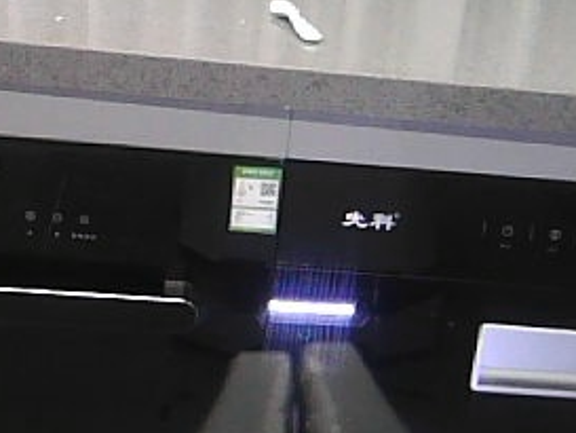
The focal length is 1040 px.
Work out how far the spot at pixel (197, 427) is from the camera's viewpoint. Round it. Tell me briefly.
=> It's roughly 104 centimetres from the lens.
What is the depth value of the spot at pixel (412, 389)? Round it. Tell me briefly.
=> Approximately 105 centimetres.
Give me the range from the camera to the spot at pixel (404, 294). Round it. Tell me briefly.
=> The depth is 101 centimetres.
